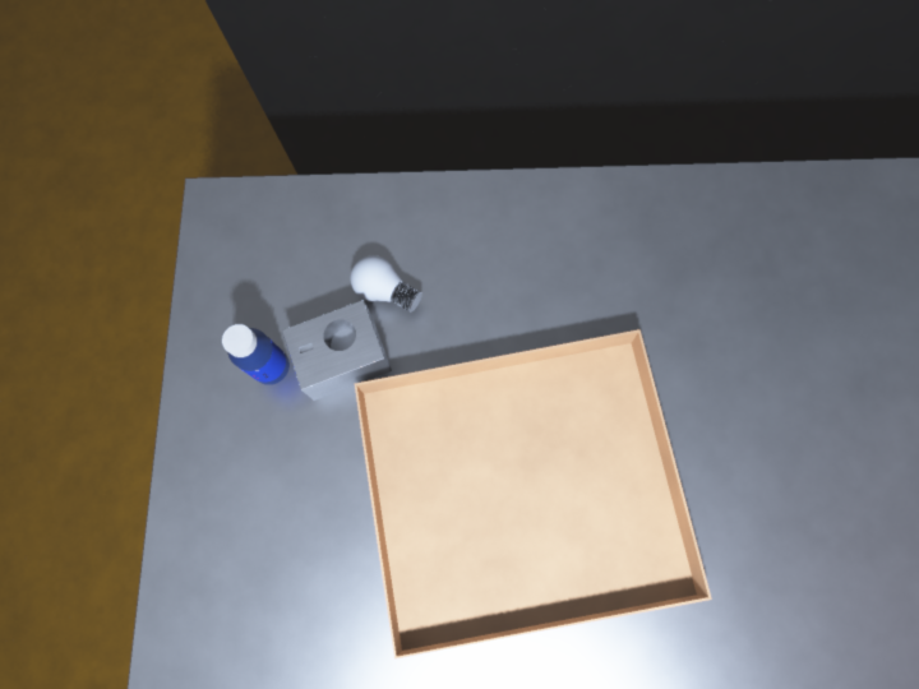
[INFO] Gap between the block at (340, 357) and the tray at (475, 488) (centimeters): 1.1
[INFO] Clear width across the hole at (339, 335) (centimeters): 3.5
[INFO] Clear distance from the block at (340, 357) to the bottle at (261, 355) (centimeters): 1.2
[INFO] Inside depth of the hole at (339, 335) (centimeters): 3.5
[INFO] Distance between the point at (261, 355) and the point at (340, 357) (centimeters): 7.9
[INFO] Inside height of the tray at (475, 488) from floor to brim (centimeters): 4.3
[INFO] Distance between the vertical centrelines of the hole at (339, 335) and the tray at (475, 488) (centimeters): 24.4
